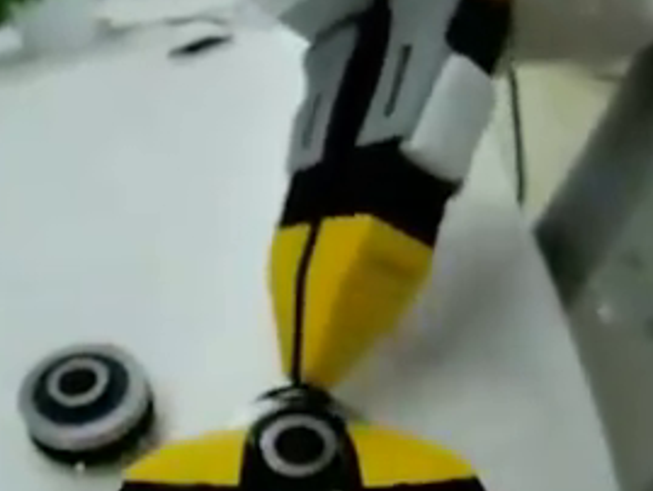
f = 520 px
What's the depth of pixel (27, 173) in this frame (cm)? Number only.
31.3
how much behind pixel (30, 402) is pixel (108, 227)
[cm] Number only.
12.3
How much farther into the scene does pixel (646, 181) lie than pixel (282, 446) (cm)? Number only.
8.8
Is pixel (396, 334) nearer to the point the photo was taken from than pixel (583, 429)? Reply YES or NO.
NO.
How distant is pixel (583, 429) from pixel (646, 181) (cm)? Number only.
13.3
